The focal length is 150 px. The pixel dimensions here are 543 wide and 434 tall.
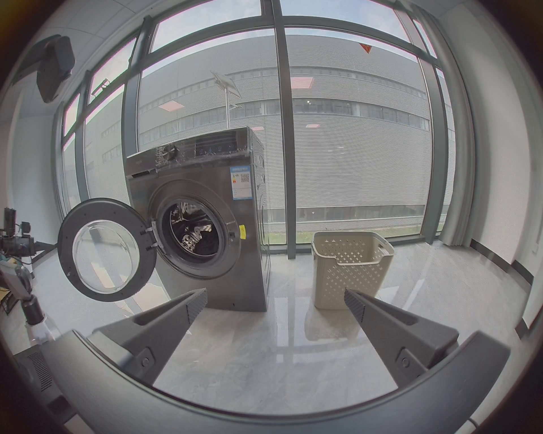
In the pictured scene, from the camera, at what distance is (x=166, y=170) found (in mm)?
455

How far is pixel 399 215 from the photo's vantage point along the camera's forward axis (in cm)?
106.4

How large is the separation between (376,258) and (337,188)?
569mm

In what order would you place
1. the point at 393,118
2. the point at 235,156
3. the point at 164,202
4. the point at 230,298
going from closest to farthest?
the point at 235,156 → the point at 164,202 → the point at 230,298 → the point at 393,118

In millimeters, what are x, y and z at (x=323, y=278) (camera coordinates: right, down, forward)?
(226, 269, 594)

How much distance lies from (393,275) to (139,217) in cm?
146.7

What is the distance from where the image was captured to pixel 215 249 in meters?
0.687

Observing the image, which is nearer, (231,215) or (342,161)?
(231,215)

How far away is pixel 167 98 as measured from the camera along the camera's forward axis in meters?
0.890

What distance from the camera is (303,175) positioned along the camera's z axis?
1009mm

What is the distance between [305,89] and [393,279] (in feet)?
4.590

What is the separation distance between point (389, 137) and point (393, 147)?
8.7 centimetres

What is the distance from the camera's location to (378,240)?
0.665 metres

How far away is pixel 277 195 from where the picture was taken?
1.111m

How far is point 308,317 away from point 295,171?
84.0 cm

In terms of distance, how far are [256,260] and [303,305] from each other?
40.4 centimetres

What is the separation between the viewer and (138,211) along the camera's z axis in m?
0.526

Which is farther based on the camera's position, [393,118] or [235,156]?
[393,118]

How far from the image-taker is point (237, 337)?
0.540 metres

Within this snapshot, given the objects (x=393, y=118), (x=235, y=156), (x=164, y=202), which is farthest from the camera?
(x=393, y=118)

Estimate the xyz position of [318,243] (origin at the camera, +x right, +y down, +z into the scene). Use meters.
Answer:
(0.256, 0.145, 0.774)

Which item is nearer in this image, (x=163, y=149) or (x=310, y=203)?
(x=163, y=149)

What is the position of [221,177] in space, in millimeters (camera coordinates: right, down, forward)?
(-163, -131, 460)
